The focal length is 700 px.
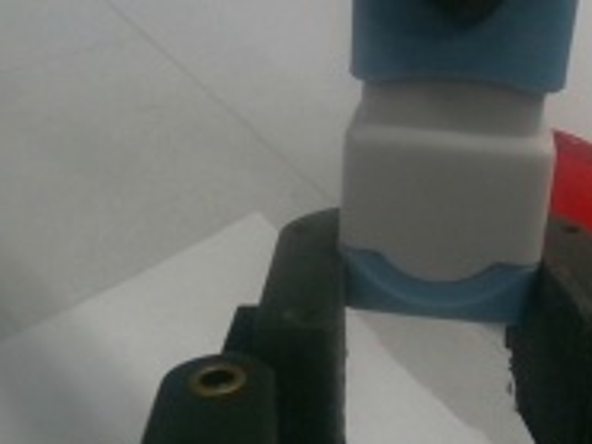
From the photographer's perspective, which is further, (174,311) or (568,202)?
(568,202)

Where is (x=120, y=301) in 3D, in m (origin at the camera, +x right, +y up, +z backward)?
(-0.042, -0.019, -0.173)

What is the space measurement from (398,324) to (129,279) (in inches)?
2.71

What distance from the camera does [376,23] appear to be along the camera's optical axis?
78mm

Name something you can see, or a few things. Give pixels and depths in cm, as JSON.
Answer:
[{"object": "loose paper sheet", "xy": [171, 327], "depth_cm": 17.0}]

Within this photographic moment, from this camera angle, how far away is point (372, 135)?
0.269 feet

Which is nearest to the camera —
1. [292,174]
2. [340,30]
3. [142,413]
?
[142,413]

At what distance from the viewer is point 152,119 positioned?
0.730 ft

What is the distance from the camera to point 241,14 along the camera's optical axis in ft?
0.905

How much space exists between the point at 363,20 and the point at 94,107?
16.1cm

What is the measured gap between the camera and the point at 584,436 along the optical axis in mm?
72

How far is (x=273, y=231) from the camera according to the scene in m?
0.196

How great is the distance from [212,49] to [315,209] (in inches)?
3.33

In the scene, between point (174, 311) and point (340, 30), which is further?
point (340, 30)

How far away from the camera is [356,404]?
161mm

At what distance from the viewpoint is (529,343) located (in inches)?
3.43

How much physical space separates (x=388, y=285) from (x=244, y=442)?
1.29 inches

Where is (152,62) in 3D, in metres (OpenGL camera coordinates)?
(-0.048, 0.055, -0.244)
